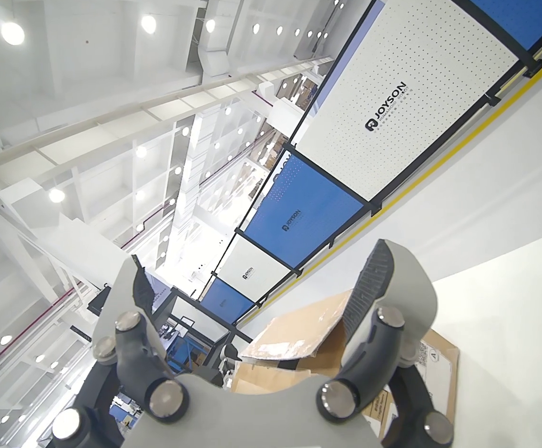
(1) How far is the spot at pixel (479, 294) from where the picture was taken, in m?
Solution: 0.311m.
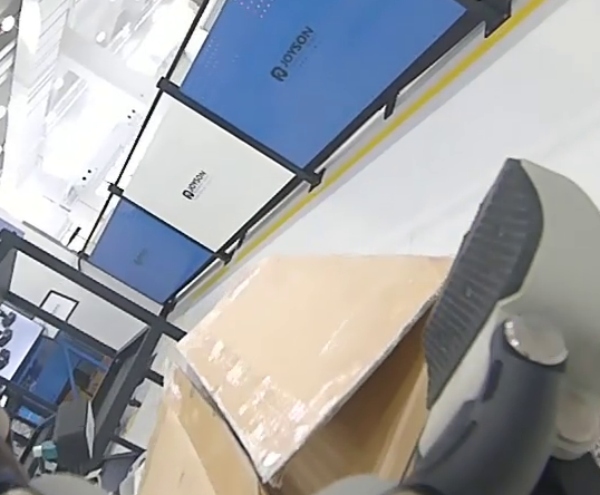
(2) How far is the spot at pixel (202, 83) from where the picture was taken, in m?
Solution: 2.253m.
